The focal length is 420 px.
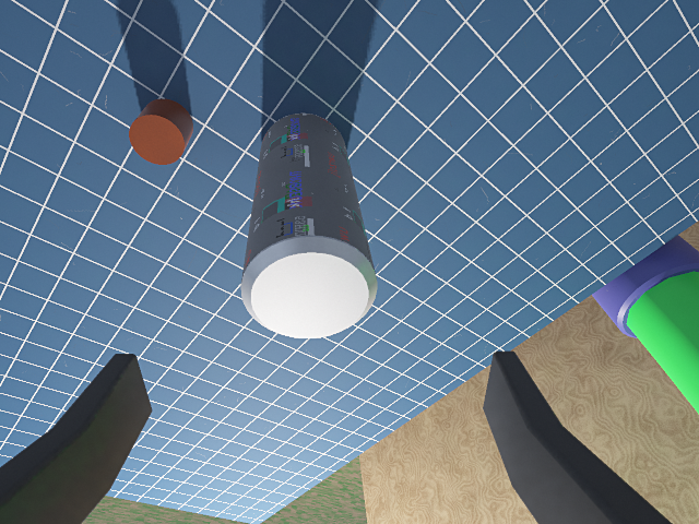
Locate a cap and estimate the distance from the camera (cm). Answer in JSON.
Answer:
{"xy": [161, 131], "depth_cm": 22.4}

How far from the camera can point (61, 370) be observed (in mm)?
368

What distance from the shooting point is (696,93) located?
0.27m

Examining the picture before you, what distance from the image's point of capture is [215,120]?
9.83 inches

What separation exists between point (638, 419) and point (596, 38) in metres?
0.46

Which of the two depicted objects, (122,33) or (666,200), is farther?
(666,200)

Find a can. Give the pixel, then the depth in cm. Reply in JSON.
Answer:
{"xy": [306, 234], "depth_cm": 15.1}

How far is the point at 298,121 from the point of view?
237 mm

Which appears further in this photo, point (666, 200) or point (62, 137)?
point (666, 200)

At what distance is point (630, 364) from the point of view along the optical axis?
540mm

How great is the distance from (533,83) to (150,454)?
50.4cm

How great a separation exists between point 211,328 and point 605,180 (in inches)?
12.73

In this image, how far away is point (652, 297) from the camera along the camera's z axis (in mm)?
346

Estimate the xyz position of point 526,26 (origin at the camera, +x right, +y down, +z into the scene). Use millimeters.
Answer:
(98, -130, 235)

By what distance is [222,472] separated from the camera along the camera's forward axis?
0.51 meters

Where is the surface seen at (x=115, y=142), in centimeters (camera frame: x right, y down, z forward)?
(-13.9, -7.1, 25.2)

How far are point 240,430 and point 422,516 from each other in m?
0.39

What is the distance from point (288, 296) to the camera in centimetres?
16.1

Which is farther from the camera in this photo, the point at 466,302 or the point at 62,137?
the point at 466,302
